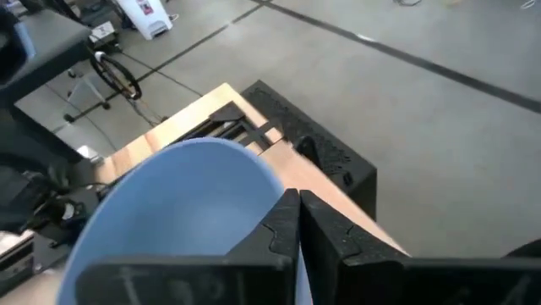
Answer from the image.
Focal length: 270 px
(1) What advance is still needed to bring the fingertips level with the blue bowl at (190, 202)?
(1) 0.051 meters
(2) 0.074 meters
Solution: 2
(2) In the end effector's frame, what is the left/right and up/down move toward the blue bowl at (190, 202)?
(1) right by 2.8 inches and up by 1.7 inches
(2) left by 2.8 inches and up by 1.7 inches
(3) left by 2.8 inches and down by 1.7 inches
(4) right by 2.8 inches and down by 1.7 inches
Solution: 3
